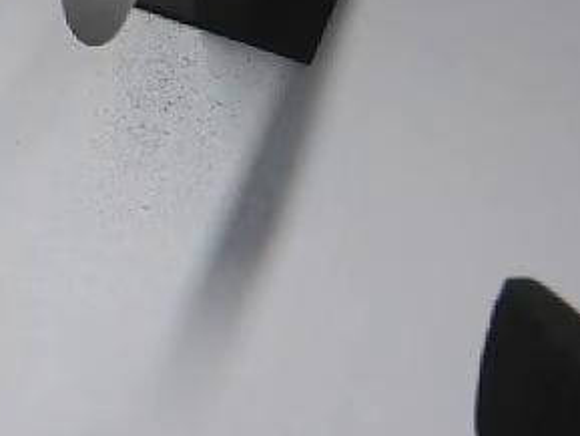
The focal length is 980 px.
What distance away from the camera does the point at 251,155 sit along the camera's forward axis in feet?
1.198

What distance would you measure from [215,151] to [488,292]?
110mm

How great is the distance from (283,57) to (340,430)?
143mm

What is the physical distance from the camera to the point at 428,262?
35.4 centimetres

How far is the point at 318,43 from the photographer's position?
0.382 metres

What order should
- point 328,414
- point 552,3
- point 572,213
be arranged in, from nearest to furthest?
point 328,414 < point 572,213 < point 552,3

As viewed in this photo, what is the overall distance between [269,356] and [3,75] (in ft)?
0.487

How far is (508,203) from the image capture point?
1.195 feet

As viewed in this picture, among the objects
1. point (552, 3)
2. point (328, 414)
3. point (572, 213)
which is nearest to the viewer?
point (328, 414)

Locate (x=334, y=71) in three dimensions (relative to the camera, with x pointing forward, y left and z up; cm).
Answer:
(38.1, -1.7, 5.7)

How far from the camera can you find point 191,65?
37.8 centimetres

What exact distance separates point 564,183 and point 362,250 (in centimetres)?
8.0

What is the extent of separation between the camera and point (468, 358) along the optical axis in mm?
343

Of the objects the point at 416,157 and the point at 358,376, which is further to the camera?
the point at 416,157

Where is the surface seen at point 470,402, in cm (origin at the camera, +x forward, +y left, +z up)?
(33.7, -6.0, -6.1)

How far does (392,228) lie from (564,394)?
26.1 centimetres

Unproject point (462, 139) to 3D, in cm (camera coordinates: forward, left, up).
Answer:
(37.3, -6.5, 3.0)

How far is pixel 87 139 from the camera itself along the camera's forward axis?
0.363 meters

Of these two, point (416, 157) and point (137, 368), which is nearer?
point (137, 368)

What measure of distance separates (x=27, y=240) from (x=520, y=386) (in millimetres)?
266

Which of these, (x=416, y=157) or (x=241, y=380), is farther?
(x=416, y=157)

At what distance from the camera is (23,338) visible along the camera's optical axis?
0.335m

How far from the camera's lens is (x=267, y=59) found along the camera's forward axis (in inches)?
15.01
